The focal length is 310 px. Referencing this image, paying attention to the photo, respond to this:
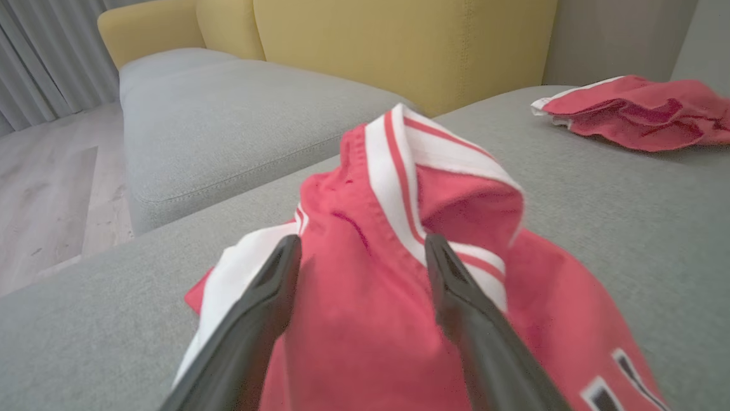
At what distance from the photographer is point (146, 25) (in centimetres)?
209.1

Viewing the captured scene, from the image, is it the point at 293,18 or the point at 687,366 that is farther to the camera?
the point at 293,18

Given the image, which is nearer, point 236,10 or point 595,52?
point 595,52

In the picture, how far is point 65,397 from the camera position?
0.151m

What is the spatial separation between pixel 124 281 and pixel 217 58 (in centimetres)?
151.6

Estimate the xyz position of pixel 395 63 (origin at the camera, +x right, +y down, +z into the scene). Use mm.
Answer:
(70, -325, 721)

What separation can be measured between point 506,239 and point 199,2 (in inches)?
101.55

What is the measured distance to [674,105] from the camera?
25.8 centimetres

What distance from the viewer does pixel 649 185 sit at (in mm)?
248

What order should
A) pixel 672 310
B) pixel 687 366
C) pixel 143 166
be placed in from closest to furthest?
1. pixel 687 366
2. pixel 672 310
3. pixel 143 166

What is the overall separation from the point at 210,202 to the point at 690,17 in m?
1.073

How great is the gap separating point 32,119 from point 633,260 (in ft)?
12.849

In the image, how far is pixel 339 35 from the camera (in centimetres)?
86.1

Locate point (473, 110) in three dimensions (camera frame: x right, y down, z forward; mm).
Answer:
(160, -139, 462)

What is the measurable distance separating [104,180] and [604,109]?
5.751 ft

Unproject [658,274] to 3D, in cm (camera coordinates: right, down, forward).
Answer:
(17.6, 4.1, 17.7)

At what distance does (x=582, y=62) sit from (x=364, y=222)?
83.1cm

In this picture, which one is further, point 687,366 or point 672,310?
point 672,310

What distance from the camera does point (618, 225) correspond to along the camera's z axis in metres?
0.211

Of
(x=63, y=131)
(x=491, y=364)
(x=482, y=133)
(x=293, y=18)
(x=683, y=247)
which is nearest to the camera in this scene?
(x=491, y=364)

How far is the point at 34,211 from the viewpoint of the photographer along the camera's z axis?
120.9 cm

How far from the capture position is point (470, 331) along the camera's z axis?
0.070 meters

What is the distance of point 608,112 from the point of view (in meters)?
0.296
